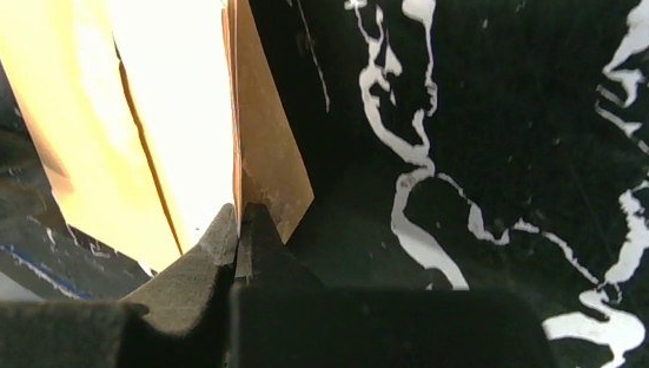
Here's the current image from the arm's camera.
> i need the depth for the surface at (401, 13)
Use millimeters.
111 millimeters.
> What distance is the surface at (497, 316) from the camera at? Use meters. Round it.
0.03 meters.
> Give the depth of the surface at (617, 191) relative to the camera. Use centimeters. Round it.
11 centimeters.
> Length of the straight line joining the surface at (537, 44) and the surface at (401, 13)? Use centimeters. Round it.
3 centimeters.
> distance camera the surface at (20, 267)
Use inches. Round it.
16 inches.
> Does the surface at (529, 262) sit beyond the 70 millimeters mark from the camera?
Yes.
